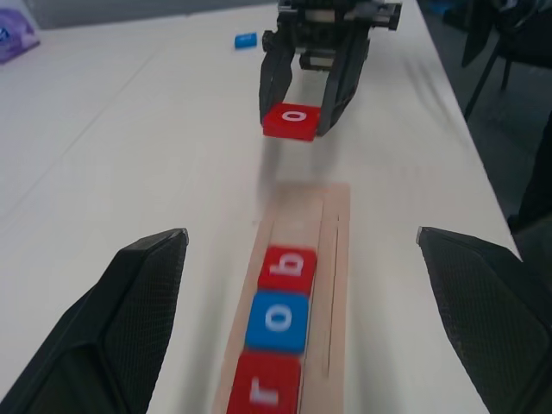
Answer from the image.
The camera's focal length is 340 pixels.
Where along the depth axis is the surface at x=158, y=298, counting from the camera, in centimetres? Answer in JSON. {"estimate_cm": 7.9}
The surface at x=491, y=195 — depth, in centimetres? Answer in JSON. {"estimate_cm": 23.2}
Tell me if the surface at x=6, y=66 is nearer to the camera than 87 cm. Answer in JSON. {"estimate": true}
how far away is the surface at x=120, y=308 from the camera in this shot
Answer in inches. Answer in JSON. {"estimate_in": 2.5}
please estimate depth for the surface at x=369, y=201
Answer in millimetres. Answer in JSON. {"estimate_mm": 235}
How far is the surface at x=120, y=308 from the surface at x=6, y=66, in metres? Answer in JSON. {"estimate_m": 0.750}
